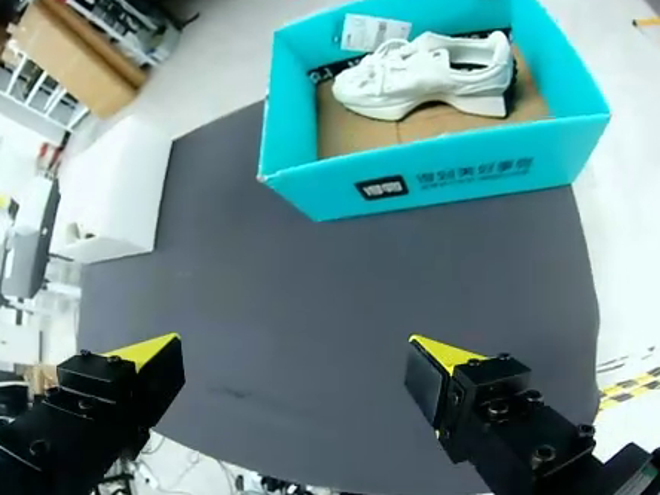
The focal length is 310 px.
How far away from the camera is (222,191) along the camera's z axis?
582mm

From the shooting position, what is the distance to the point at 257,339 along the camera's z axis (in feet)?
1.55

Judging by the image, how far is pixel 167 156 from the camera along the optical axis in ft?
2.24

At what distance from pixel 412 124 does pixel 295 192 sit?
0.23m

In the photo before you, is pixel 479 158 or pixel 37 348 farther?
pixel 37 348

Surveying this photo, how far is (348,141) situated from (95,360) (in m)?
0.47

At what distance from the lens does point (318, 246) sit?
47.2 cm

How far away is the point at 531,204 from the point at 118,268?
0.88 meters

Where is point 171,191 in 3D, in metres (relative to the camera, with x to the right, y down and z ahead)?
(-0.363, -0.129, 0.653)

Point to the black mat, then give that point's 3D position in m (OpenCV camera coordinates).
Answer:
(309, 311), at (-0.028, 0.093, 0.451)

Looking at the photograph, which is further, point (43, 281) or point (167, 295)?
point (43, 281)

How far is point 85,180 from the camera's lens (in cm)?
61.8

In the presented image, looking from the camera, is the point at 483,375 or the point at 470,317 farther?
the point at 470,317

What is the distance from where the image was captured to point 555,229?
34.2 centimetres

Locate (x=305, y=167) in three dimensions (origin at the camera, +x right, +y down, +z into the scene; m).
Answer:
(-0.025, -0.084, 0.320)

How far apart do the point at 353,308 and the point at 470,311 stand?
0.16 meters

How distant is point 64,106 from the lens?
126.52 inches

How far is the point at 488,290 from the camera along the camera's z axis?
1.194 ft
